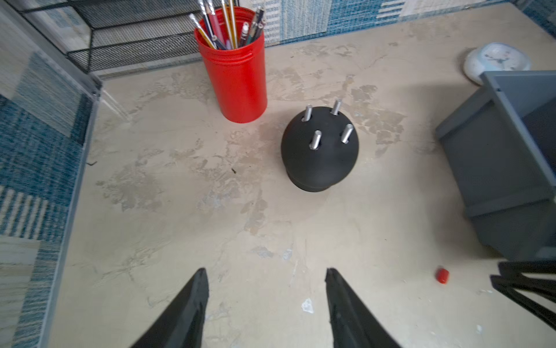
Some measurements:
- When the gripper slides sideways to push the bare screw at (315,141), which side of the gripper leads, right or left, from the camera's view? Answer in JSON.
- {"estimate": "right"}
- Taking rightward in the camera view as positive, is the sideways position of the tall red cylindrical cup at (234,67) minus that of the gripper positive or negative? Answer in JSON.
- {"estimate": "negative"}
- If paint floods the photo upward from the bottom, does the tall red cylindrical cup at (234,67) stay clear of it longer than the bare screw at (315,141)? Answer in JSON.
- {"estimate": "yes"}
